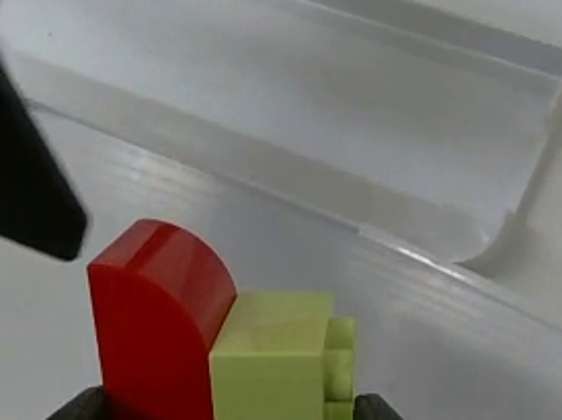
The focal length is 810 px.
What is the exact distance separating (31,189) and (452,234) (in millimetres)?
167

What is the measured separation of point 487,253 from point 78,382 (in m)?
0.185

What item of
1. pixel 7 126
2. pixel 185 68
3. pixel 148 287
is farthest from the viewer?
pixel 185 68

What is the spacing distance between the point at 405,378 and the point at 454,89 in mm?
111

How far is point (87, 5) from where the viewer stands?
0.372m

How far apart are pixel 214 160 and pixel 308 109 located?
0.147 ft

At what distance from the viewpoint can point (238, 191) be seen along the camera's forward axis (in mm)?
338

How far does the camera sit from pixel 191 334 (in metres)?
0.131

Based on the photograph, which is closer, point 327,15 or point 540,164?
point 540,164

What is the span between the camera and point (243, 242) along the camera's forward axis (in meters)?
0.335

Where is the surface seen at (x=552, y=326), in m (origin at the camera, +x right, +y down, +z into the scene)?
(0.098, 0.042, 0.290)

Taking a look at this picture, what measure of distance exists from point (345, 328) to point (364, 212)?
0.568 ft

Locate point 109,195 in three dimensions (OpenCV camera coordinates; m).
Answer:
(-0.076, -0.006, 0.359)

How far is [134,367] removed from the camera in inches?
5.27

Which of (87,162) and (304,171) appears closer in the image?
(304,171)

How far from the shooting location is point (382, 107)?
0.321 metres

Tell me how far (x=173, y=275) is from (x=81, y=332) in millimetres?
234

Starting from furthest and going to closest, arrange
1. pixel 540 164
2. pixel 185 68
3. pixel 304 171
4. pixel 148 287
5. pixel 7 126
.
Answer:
pixel 185 68 → pixel 304 171 → pixel 540 164 → pixel 7 126 → pixel 148 287

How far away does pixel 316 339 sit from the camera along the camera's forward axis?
0.441ft

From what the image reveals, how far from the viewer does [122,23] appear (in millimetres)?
365

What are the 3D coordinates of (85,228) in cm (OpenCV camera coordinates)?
(-4.8, 0.5, 19.9)

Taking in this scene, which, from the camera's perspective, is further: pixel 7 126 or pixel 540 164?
pixel 540 164

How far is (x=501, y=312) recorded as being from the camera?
298 mm
